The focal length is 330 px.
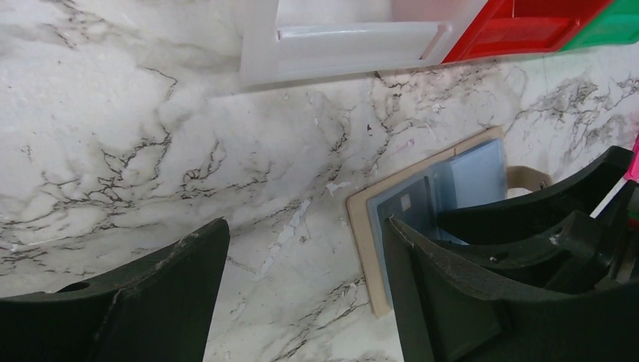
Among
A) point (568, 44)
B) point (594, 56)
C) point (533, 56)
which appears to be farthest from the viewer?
point (594, 56)

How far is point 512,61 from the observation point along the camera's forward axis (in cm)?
26.9

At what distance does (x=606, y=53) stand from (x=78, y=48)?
1.477ft

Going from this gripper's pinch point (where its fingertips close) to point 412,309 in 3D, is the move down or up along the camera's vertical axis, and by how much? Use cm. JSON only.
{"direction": "down", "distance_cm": 2.1}

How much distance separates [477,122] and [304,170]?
0.16 meters

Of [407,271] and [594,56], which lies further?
[594,56]

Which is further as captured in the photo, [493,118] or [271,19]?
[493,118]

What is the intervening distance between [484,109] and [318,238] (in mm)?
173

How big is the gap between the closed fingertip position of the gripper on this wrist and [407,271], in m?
0.05

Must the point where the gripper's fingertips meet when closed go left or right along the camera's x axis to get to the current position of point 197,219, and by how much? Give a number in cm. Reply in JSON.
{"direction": "left", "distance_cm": 6.1}

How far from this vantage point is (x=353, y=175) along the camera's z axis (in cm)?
21.8

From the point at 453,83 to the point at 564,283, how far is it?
0.16m

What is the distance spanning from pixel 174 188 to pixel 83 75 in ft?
0.21

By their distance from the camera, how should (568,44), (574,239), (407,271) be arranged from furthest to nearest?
(568,44) > (574,239) > (407,271)

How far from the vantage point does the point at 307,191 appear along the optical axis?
204mm

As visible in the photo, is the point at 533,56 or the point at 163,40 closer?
the point at 163,40

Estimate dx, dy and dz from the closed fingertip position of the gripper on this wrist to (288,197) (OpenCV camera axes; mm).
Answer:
(-14, -11, 50)

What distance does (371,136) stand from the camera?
0.22 meters

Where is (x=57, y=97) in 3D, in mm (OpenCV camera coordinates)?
(-114, -38, 139)

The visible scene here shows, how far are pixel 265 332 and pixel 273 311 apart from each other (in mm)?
15

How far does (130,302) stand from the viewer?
7.0 cm

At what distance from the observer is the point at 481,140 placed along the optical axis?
27.0 cm

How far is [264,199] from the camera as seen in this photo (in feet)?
0.63

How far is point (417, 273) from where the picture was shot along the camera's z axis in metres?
0.10

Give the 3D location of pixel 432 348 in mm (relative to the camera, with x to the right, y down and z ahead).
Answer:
(29, 44, 87)

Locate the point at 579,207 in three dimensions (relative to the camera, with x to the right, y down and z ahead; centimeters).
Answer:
(14.2, 1.3, 17.8)

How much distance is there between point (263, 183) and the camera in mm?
190
